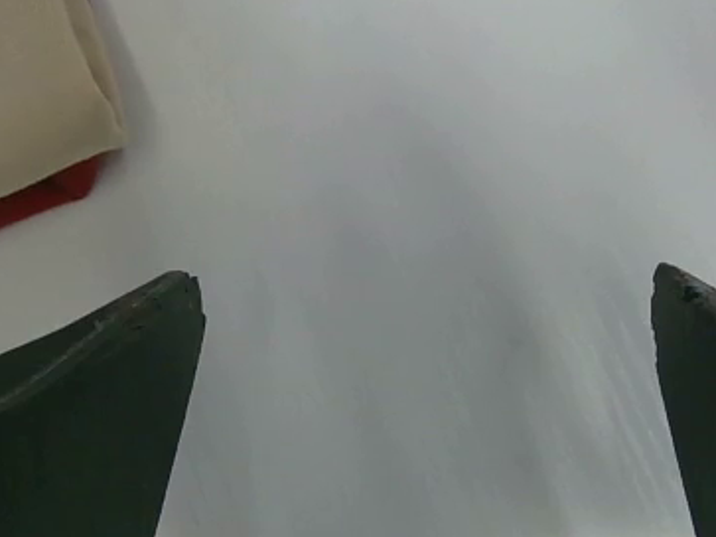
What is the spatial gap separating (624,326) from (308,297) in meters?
0.082

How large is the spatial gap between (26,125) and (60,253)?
0.044 meters

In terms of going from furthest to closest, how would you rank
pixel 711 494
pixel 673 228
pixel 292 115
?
pixel 292 115 → pixel 673 228 → pixel 711 494

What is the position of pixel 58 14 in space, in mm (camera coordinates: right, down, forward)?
(-76, -65, 196)

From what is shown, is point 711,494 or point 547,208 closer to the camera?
point 711,494

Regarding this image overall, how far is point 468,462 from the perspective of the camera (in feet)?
0.645

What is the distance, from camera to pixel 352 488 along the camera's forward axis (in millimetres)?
201

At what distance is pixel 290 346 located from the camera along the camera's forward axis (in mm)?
208

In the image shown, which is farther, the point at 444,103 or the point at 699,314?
the point at 444,103

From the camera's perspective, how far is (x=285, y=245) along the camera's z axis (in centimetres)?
21.2

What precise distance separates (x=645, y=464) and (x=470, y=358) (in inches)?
1.96

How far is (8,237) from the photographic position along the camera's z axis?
228 millimetres

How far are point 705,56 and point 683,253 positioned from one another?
54mm

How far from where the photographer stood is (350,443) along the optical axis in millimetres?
203

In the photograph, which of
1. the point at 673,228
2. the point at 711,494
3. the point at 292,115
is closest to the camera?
the point at 711,494

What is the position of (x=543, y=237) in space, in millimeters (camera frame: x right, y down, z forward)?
(48, -8, 199)

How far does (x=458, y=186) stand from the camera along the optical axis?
0.204 m

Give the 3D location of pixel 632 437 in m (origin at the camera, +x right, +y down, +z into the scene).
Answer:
(0.068, 0.041, 0.190)

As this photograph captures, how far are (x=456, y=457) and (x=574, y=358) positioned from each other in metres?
0.039

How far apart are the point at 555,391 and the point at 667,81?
0.286 ft

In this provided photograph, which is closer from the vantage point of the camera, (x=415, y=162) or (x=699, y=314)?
(x=699, y=314)

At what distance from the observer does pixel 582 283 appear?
196mm

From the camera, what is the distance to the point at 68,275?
0.732 ft
